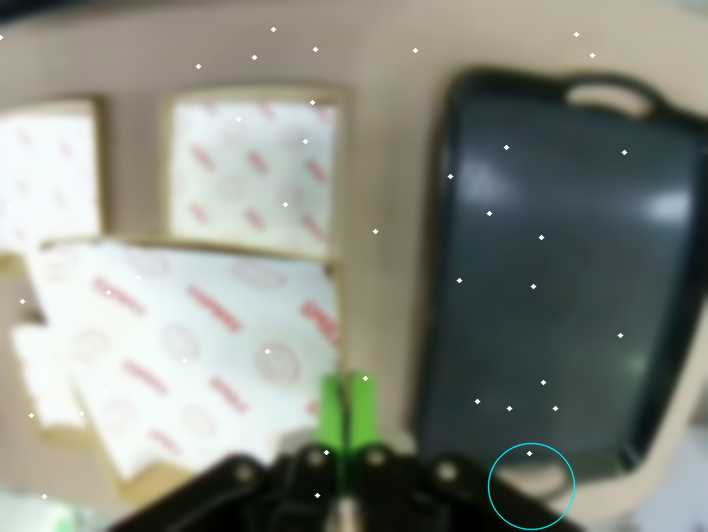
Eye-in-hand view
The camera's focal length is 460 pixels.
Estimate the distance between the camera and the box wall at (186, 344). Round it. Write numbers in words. Seventeen centimetres.
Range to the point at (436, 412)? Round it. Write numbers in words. Forty-one centimetres.
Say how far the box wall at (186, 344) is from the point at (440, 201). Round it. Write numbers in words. Twenty-two centimetres.
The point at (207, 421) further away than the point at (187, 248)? Yes.
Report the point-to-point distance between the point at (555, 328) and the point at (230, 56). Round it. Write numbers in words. Thirty-five centimetres.
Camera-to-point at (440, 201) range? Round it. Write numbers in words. Thirty-three centimetres.
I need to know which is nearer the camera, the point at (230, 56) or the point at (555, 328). The point at (230, 56).
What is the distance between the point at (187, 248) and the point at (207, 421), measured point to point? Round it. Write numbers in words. Eight centimetres.
